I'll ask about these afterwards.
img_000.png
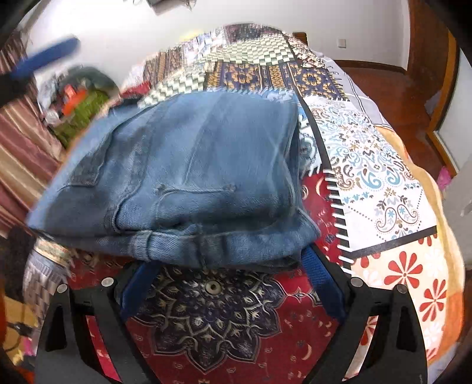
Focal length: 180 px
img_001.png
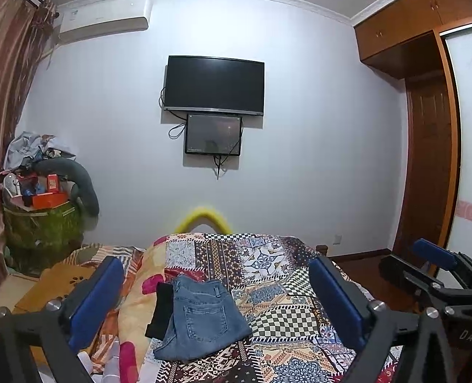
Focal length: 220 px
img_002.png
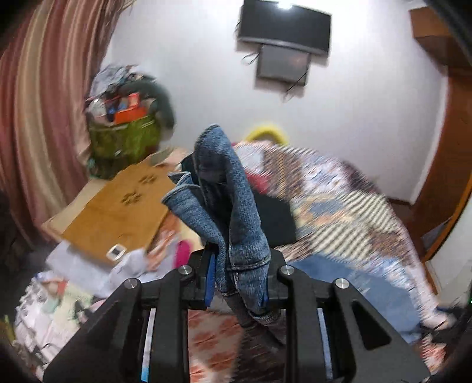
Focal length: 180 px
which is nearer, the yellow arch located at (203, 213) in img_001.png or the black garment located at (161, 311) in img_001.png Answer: The black garment
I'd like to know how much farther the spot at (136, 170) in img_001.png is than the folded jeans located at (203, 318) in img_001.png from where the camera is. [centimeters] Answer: About 101.1 cm
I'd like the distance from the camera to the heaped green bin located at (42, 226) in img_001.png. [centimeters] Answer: About 103.3 cm
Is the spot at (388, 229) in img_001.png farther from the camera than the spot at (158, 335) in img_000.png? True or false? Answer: True
